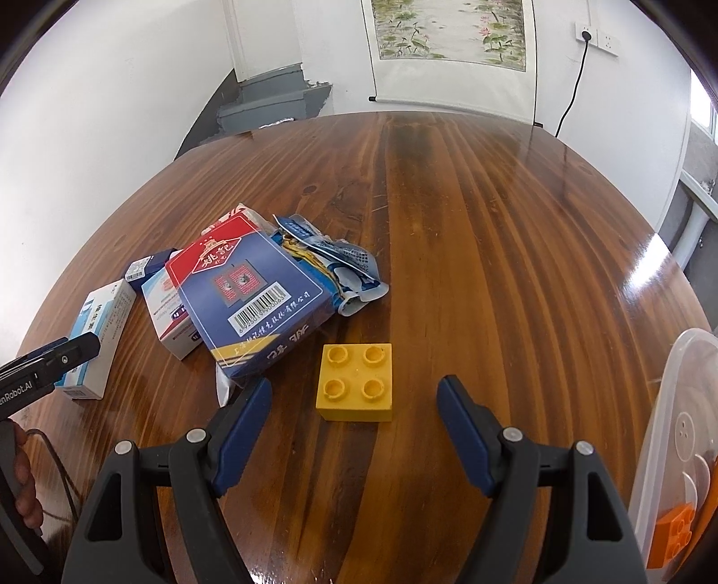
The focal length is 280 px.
**Can I get the width of the yellow brick, in cm?**
3.0 cm

**what depth is the yellow brick at
[cm]**
11.3 cm

